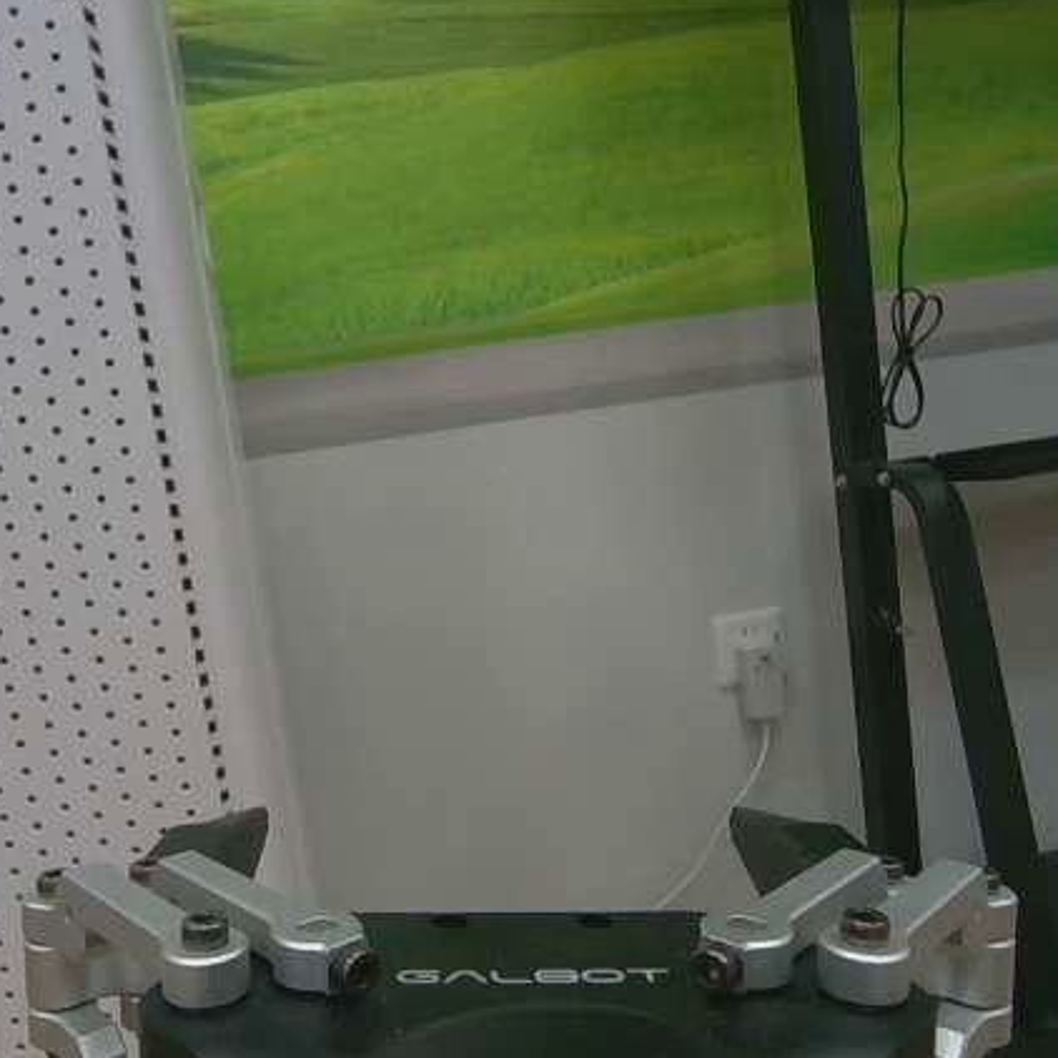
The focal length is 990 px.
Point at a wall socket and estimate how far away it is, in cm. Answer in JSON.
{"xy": [743, 630], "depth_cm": 114.2}
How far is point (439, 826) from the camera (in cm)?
113.6
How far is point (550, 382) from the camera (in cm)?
108.9
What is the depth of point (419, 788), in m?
1.128
